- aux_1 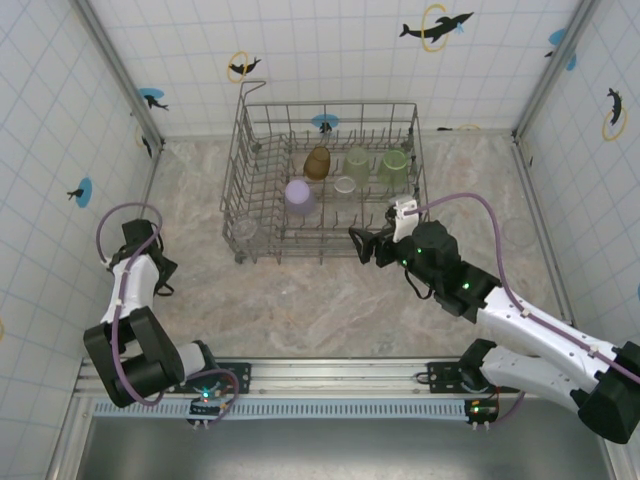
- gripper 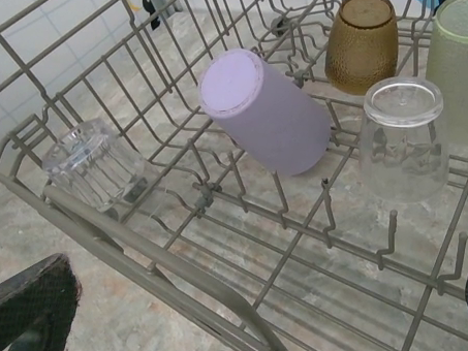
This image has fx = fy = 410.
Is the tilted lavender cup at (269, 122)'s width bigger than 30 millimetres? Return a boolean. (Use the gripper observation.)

True

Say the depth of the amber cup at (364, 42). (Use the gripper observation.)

364 millimetres.

